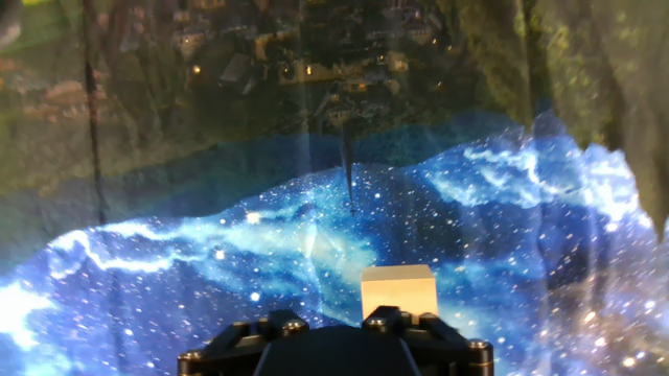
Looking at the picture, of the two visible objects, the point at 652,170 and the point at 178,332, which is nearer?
the point at 652,170

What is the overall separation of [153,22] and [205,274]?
0.243 metres

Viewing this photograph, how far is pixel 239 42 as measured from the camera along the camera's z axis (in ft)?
1.445

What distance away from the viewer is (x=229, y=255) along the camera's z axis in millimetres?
451

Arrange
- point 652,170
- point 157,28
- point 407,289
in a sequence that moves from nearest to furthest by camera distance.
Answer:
point 407,289 < point 652,170 < point 157,28

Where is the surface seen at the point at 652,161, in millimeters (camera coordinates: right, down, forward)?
(277, -30, 417)

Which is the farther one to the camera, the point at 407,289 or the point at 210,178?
the point at 210,178

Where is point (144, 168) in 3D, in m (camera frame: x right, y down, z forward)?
(-0.186, -0.025, 0.454)

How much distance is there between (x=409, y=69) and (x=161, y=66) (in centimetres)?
23.2

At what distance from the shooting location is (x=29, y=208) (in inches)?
18.29

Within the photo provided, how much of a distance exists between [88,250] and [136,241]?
49mm

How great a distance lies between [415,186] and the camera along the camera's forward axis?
17.08 inches

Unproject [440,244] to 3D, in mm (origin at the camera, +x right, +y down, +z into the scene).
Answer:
(94, 46, 434)

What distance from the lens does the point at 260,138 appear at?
1.455 feet

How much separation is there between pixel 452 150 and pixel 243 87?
0.203m

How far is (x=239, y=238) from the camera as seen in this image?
1.473 ft

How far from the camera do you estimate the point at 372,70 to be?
433 millimetres

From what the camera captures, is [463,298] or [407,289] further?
[463,298]

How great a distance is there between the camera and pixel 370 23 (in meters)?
0.431

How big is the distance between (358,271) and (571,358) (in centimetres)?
20.7

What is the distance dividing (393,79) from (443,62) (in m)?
0.047

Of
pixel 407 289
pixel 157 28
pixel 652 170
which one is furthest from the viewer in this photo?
pixel 157 28

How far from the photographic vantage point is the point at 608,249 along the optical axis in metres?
0.421
